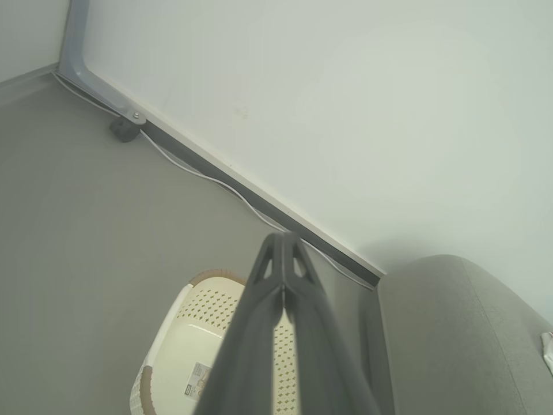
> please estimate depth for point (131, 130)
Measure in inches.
27.9
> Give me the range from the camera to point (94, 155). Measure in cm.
65.0
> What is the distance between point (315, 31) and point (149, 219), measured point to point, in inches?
20.7
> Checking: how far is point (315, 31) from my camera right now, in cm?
56.6
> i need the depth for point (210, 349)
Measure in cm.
52.3
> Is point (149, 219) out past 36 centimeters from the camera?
yes
